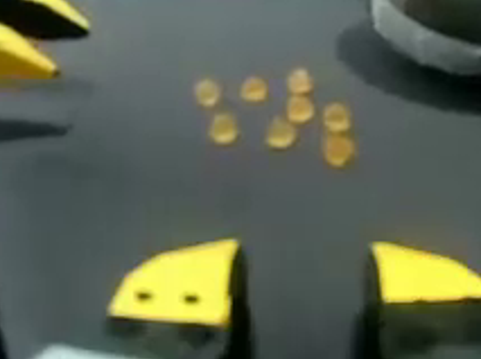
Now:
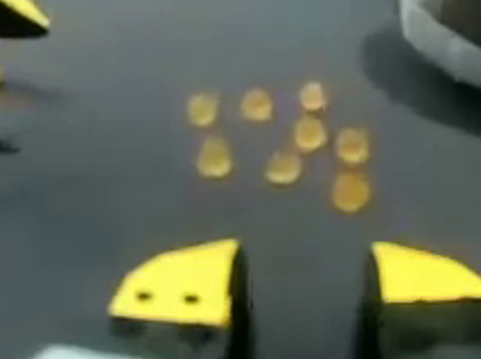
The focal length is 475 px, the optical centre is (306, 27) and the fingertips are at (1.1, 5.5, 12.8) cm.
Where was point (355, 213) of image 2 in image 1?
[342, 167]
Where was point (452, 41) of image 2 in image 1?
[416, 31]
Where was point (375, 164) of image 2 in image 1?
[356, 130]
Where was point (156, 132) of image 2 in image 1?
[169, 113]
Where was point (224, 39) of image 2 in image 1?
[218, 38]
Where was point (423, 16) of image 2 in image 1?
[391, 11]
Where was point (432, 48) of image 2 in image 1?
[399, 38]
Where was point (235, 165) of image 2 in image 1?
[241, 133]
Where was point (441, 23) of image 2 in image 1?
[406, 15]
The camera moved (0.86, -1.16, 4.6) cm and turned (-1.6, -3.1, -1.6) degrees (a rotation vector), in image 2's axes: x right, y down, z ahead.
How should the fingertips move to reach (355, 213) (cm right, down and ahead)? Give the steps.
Match in image 1: (342, 167)
Lens distortion: too large to triangulate
Estimated depth ≈ 18.0 cm
Right of the camera ≈ 2.0 cm
Down from the camera ≈ 7.5 cm
Offset = (right, down, depth) − fingertips = (2.0, 7.5, 18.0) − (1.1, 5.5, 12.8) = (0.9, 2.0, 5.2) cm
Between the fingers? no
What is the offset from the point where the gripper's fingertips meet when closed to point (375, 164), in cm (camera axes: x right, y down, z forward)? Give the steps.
Match in image 1: (356, 130)
Lens distortion: small
Without the rotation = (356, 130) rotated by (1.6, 3.1, 1.6) degrees = (379, 119)
Shift in y = 119 − 164 = -45 px
Pixels from centre = 119 − 27 = 92 px
Depth = (focal length × move down − pixels from centre × move ahead) / shift = (475 × (-1.16) − 92 × 4.6) / (-45) = (-551 − 423.2) / (-45) = -974.2 / (-45) = 21.6 cm
Right of the camera ≈ 3.2 cm
Down from the camera ≈ 6.4 cm
Offset = (right, down, depth) − fingertips = (3.2, 6.4, 21.6) − (1.1, 5.5, 12.8) = (2.1, 0.9, 8.8) cm
Between the fingers? no
